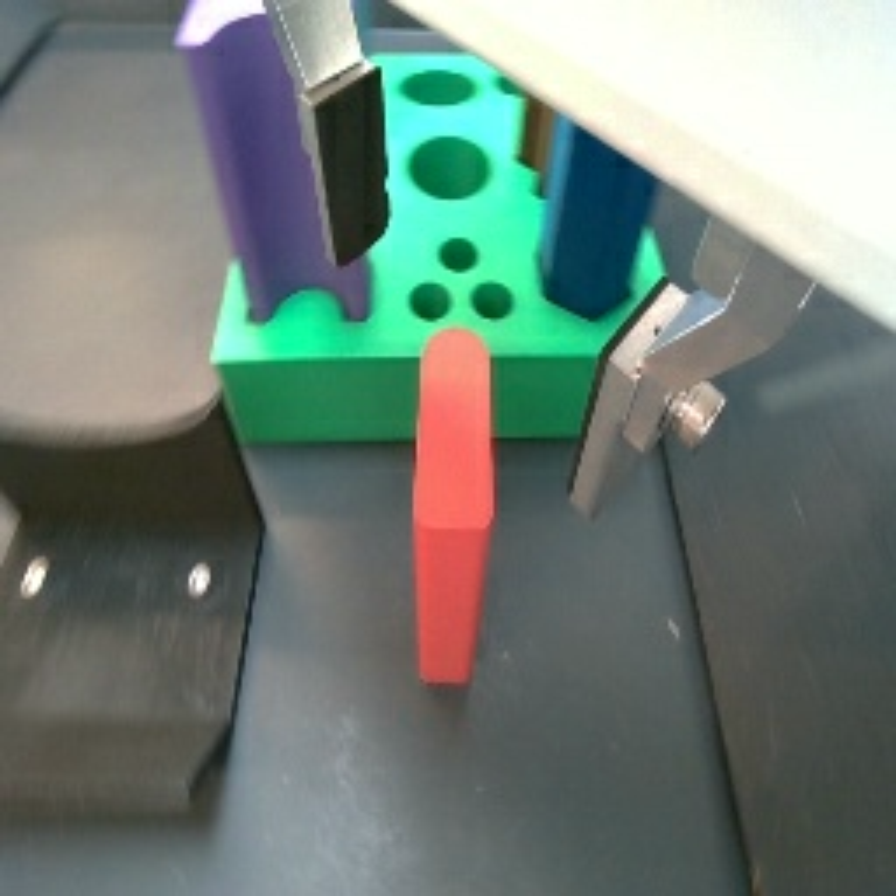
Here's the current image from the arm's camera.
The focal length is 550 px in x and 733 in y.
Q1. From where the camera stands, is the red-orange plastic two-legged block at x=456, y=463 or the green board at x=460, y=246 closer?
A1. the red-orange plastic two-legged block

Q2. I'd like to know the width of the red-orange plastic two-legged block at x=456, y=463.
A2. ~2.3 centimetres

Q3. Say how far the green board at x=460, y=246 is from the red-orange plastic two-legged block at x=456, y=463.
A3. ~16.1 centimetres

